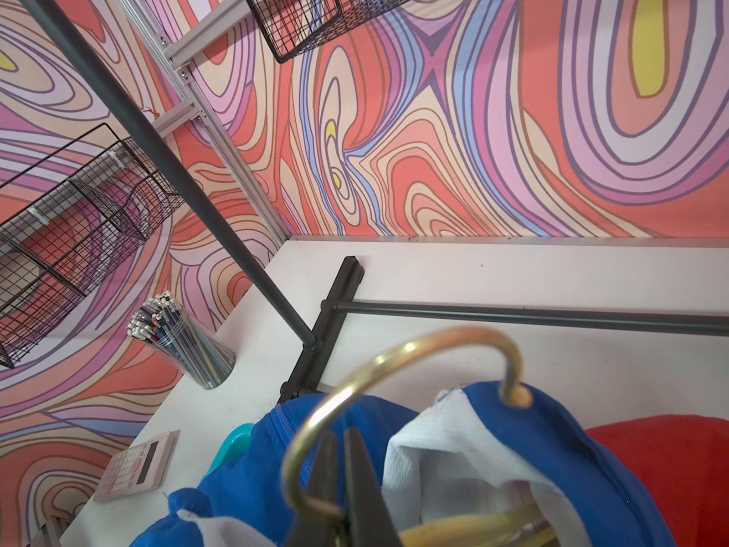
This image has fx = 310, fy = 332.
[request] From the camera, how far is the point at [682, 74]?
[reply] That's 0.358 meters.
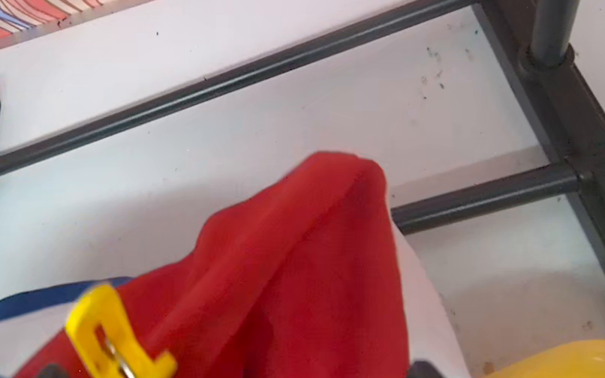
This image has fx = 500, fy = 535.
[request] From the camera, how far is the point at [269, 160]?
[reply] That's 0.451 meters.
